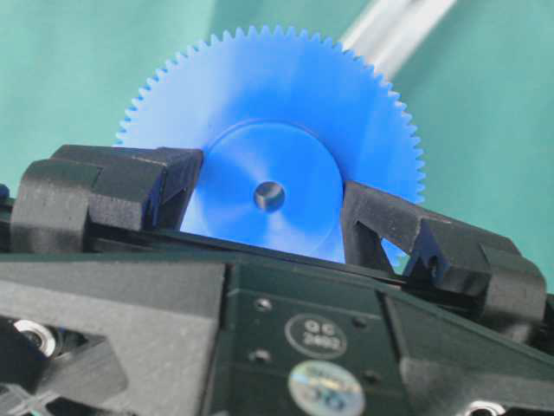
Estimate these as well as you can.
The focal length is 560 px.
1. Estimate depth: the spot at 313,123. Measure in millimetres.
about 180 millimeters
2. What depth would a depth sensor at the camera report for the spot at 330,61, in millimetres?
about 175 millimeters
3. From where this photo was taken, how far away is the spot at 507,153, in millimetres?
about 309 millimeters
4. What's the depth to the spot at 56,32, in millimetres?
about 266 millimeters
